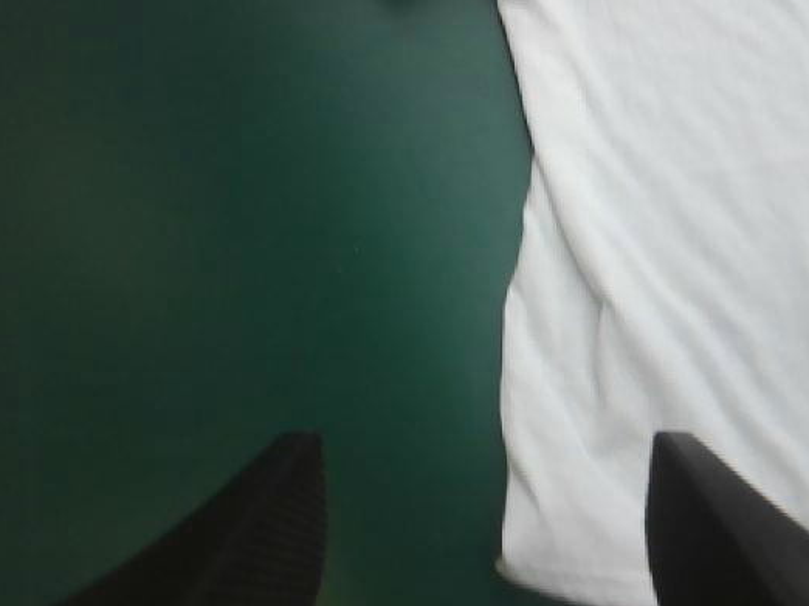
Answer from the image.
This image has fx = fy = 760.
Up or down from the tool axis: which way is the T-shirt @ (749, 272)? Down.
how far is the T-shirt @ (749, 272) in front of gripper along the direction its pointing Approx. 235 millimetres.
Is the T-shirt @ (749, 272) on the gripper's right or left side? Right.
